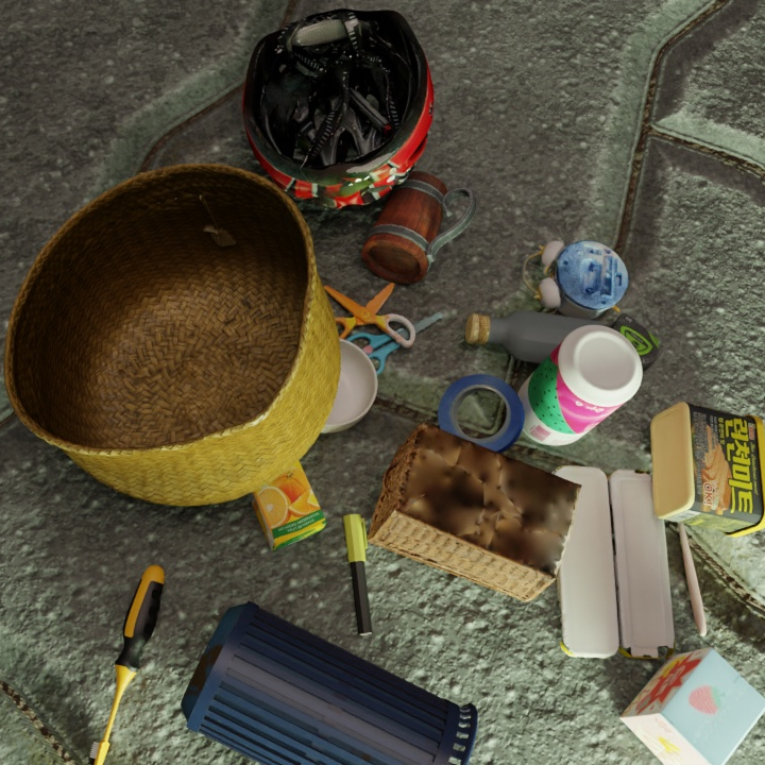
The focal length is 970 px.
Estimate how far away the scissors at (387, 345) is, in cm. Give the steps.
Edge pixels: (376, 372), (443, 311)
Real span across the line of sight ≈ 10.4 cm
Span in the image = √((443 - 376)² + (372 - 311)²) = 91 px
Distance from the camera = focal length × real span / span in the image = 970 × 10.4 / 91 = 110.9 cm
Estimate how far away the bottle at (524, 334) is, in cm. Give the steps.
Edge pixels: (465, 340), (599, 323)
Real span across the line of sight ≈ 15.6 cm
Span in the image = √((599 - 465)² + (340 - 323)²) = 135 px
Distance from the camera = focal length × real span / span in the image = 970 × 15.6 / 135 = 112.1 cm
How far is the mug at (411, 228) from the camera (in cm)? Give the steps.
Edge pixels: (440, 179), (386, 280)
Real span across the line of sight ≈ 13.3 cm
Span in the image = √((440 - 386)² + (280 - 179)²) = 115 px
Distance from the camera = focal length × real span / span in the image = 970 × 13.3 / 115 = 112.2 cm
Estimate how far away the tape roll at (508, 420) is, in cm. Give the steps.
Edge pixels: (443, 393), (523, 427)
Real span across the line of sight ≈ 9.5 cm
Span in the image = √((523 - 443)² + (427 - 393)²) = 87 px
Distance from the camera = focal length × real span / span in the image = 970 × 9.5 / 87 = 105.9 cm
